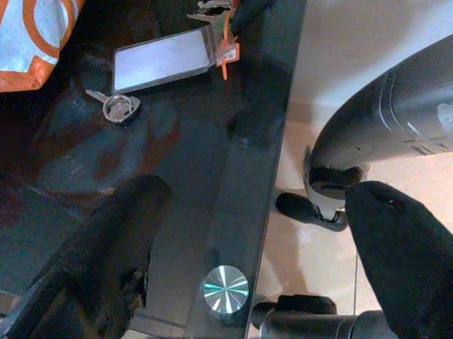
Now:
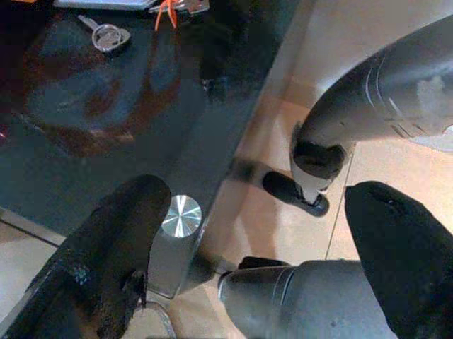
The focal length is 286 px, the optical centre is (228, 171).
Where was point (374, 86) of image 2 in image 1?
[388, 111]
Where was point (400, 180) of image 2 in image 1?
[413, 181]
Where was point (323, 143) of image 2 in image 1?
[338, 166]
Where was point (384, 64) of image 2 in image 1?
[395, 89]
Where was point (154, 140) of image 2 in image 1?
[182, 207]
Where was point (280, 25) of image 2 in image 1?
[287, 69]
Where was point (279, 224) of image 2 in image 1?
[301, 245]
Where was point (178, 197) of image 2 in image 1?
[219, 268]
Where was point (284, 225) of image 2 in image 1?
[305, 245]
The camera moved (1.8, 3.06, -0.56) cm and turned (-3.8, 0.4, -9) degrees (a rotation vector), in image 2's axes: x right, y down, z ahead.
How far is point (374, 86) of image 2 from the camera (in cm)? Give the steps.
Match in image 1: (388, 111)
Lens distortion: small
Corrected for the turn = (388, 111) rotated by (3.8, -0.4, 9) degrees = (396, 117)
Parallax in y = 117 − 86 = 31 px
Pixels from centre = 117 − 171 = -54 px
Depth = (focal length × move down − pixels from centre × move ahead) / parallax = (286 × 3.06 − (-54) × (-0.56)) / 31 = (875.16 − 30.24) / 31 = 844.92 / 31 = 27.3 cm
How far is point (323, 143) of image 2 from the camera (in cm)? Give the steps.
Match in image 1: (338, 166)
Lens distortion: small
Corrected for the turn = (338, 166) rotated by (3.8, -0.4, 9) degrees = (337, 164)
Parallax in y = 164 − 143 = 21 px
Pixels from centre = 164 − 171 = -7 px
Depth = (focal length × move down − pixels from centre × move ahead) / parallax = (286 × 3.06 − (-7) × (-0.56)) / 21 = (875.16 − 3.92) / 21 = 871.24 / 21 = 41.5 cm
